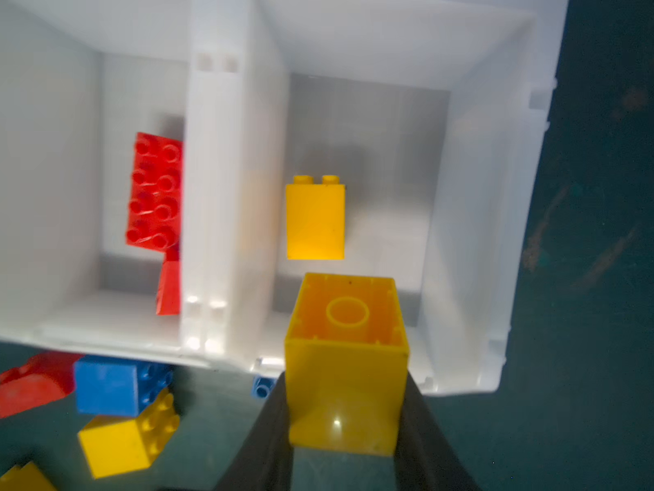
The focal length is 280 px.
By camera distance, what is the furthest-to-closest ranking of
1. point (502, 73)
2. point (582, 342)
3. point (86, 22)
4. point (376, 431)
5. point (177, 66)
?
1. point (582, 342)
2. point (177, 66)
3. point (86, 22)
4. point (502, 73)
5. point (376, 431)

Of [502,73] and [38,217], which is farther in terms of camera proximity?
[38,217]

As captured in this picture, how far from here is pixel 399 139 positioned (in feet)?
0.560

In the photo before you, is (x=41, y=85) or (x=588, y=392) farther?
(x=588, y=392)

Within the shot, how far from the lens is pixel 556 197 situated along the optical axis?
17.5 cm

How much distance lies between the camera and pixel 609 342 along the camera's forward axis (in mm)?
190

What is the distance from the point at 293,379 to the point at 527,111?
0.391ft

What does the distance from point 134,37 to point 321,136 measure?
0.367 feet

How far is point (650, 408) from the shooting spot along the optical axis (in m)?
0.196

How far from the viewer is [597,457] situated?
8.06 inches

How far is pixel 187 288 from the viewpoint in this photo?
11.5cm

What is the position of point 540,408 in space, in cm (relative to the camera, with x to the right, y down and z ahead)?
(15.4, 11.0, 20.1)

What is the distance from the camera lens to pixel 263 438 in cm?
6.9

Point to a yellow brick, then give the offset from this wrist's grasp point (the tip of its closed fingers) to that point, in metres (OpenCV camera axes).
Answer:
(344, 323), offset (0.003, -0.023, -0.016)

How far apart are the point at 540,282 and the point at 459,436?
0.120 metres

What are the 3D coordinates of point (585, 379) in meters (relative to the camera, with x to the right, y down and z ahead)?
(0.184, 0.089, 0.195)

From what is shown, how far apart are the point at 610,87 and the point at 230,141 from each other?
230 mm

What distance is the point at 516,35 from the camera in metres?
0.099
